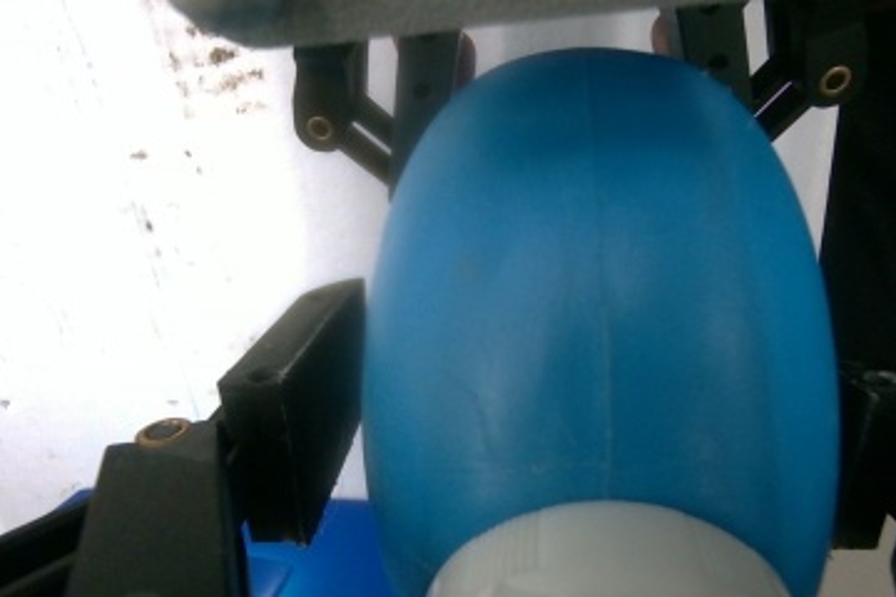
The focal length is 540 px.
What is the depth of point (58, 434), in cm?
29.8
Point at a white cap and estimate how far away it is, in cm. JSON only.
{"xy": [601, 553], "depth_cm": 5.4}
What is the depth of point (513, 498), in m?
0.06
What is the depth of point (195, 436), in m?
0.07
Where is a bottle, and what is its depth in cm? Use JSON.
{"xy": [596, 287], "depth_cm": 6.1}
